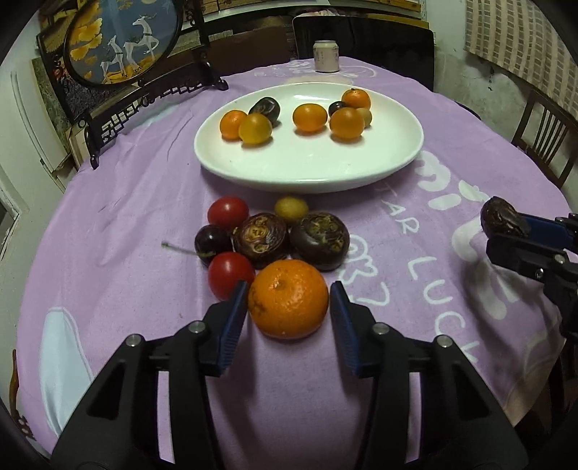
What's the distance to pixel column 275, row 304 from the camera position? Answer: 10.2 cm
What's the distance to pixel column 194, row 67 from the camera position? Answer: 43.0 cm
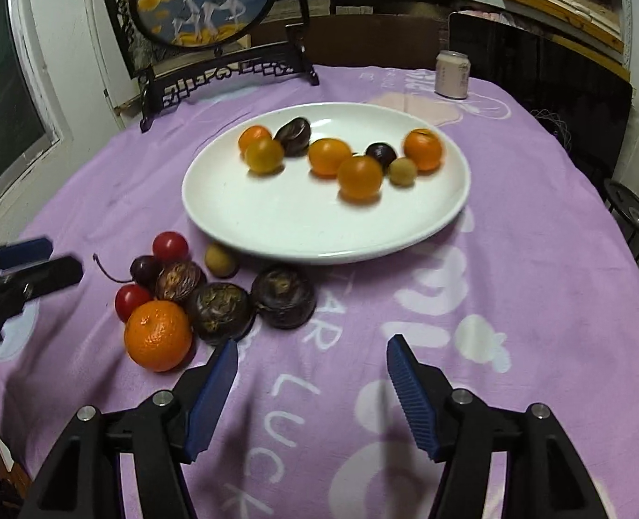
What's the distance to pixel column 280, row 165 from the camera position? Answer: 28.1 cm
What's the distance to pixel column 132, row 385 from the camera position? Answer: 14.7 cm
